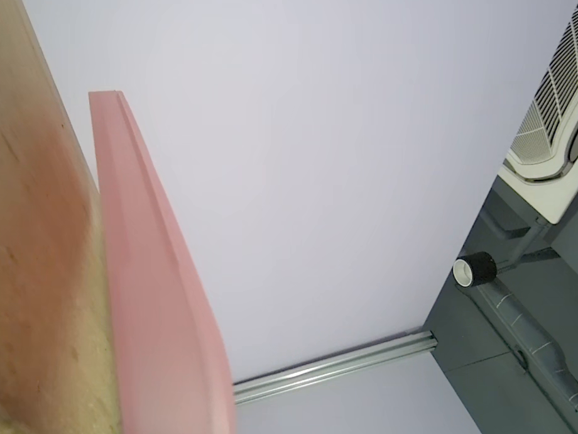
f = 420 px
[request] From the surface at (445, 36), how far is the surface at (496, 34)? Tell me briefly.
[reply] approx 2.4 inches
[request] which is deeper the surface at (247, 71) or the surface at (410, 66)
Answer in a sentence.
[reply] I think the surface at (410, 66).
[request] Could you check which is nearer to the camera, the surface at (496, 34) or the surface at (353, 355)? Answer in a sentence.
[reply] That would be the surface at (496, 34).
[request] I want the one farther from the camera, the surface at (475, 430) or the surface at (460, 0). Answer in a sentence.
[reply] The surface at (475, 430) lies farther out.
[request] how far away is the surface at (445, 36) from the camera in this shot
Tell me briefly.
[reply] Estimated at 19.0 inches.
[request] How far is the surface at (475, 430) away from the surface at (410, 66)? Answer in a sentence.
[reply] It comes to 24.1 inches.
